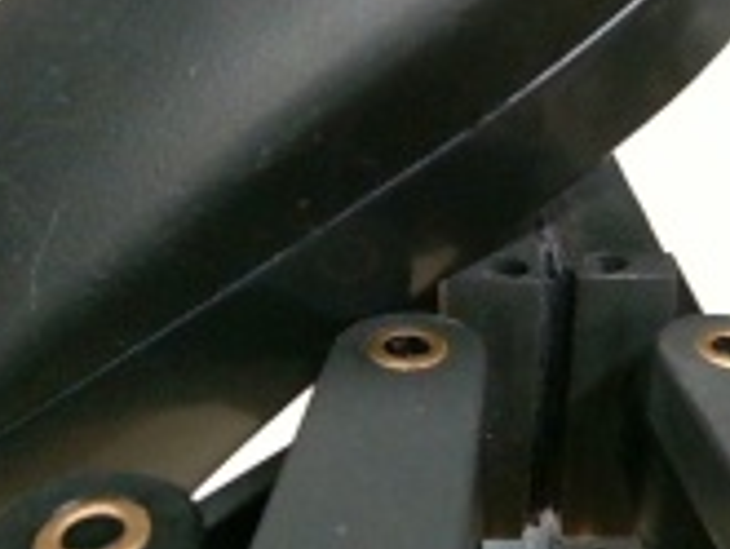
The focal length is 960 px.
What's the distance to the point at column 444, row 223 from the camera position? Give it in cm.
8.2cm
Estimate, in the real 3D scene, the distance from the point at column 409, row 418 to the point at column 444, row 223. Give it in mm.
20mm
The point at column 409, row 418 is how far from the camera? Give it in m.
0.069m
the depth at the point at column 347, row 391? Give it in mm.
72mm
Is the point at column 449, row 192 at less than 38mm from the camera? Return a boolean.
false
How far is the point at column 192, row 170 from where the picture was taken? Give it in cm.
7.6cm
